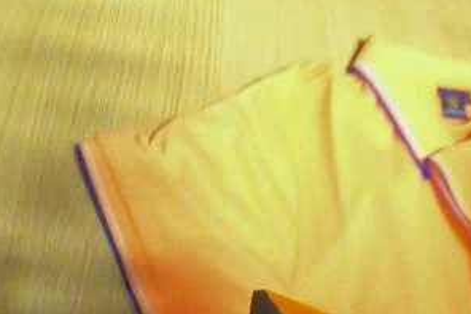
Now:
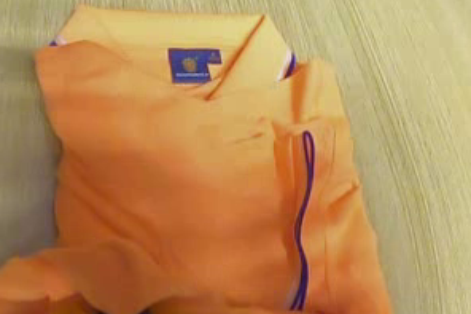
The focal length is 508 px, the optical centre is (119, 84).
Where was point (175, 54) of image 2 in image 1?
[442, 92]
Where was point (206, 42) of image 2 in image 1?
[462, 84]
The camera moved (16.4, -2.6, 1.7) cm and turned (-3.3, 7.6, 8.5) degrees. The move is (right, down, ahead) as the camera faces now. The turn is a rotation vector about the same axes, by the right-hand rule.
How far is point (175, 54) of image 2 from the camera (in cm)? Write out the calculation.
Same point in image 1: (442, 92)
Lens distortion: too large to triangulate
Depth by eye ≈ 35.8 cm
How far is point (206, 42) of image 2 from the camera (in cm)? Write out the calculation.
Same point in image 1: (462, 84)
Lens distortion: too large to triangulate
Depth by eye ≈ 36.9 cm
